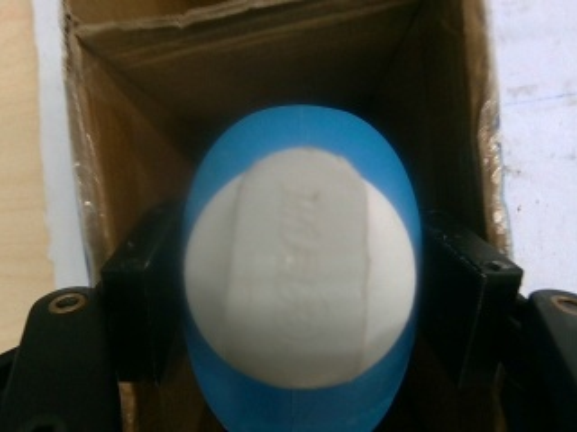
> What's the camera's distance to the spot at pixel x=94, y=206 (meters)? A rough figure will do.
about 0.09 metres
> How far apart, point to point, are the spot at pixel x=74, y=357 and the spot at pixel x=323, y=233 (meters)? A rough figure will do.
about 0.04 metres
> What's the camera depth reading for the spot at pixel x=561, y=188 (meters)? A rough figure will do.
about 0.25 metres
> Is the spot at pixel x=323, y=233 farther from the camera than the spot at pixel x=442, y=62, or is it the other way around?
the spot at pixel x=442, y=62
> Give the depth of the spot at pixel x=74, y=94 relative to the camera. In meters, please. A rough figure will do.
about 0.09 metres
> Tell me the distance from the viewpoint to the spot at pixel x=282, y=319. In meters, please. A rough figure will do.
about 0.07 metres
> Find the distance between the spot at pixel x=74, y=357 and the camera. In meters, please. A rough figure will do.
about 0.06 metres
